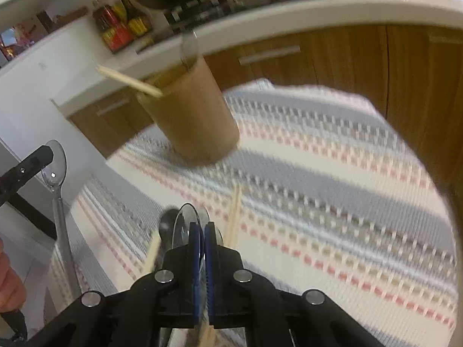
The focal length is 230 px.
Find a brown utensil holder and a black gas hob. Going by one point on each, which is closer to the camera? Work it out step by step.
Brown utensil holder: pixel (193, 115), depth ≈ 26.5 cm
Black gas hob: pixel (214, 8), depth ≈ 61.1 cm
Depths: 26.5 < 61.1
Closer to the camera: brown utensil holder
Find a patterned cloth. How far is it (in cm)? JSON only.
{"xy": [342, 212], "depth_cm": 20.1}
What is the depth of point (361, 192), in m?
0.202
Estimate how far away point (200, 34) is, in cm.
44.8
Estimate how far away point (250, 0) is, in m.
0.520
